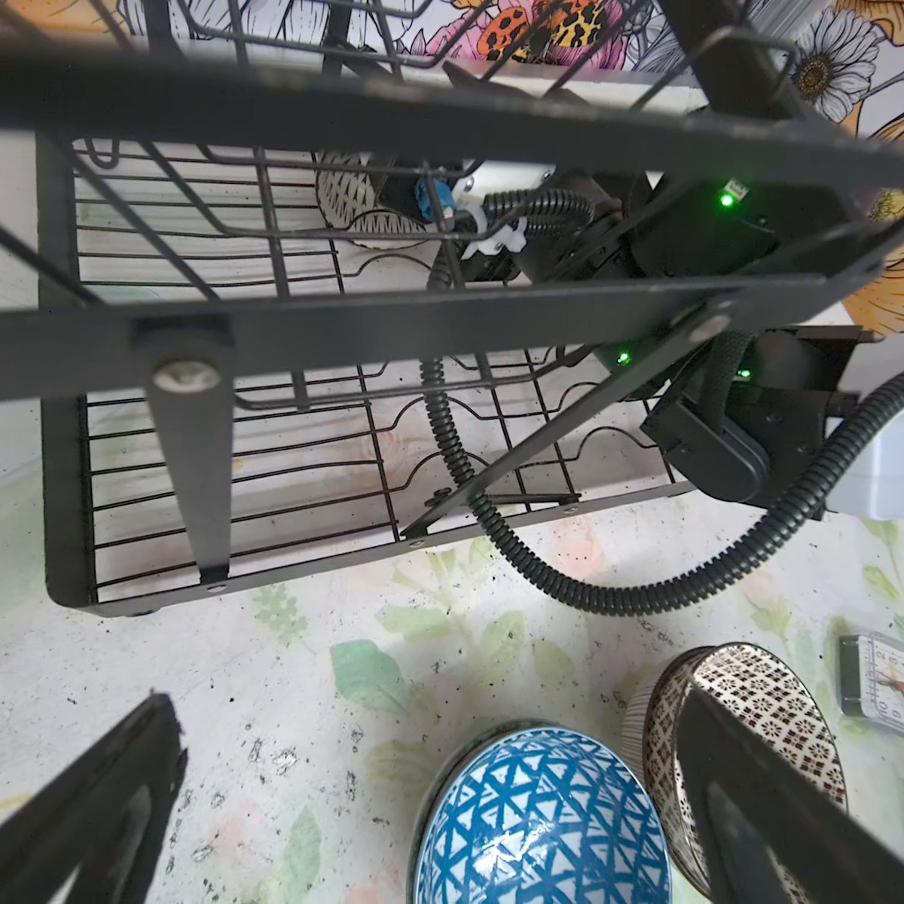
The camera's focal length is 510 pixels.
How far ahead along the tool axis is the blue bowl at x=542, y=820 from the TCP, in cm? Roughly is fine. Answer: 8 centimetres ahead.
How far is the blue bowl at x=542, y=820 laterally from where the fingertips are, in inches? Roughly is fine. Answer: For the blue bowl at x=542, y=820: 2 inches to the right.
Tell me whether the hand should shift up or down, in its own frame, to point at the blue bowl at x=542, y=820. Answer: For pointing at the blue bowl at x=542, y=820, the required vertical shift in the gripper's own frame is down.
